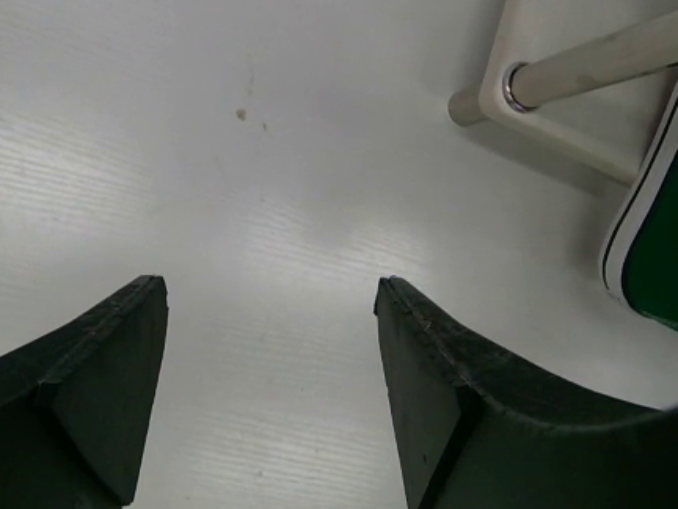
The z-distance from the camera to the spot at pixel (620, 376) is 48.3 centimetres.
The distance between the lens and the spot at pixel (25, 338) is 32.5 centimetres.
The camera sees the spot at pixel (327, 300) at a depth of 39.2 centimetres.
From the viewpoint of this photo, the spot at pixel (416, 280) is 41.6 centimetres away.
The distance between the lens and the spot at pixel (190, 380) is 36.0 centimetres.
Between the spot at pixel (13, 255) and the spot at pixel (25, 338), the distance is 4.6 centimetres.
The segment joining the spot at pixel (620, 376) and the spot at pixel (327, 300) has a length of 24.7 centimetres.
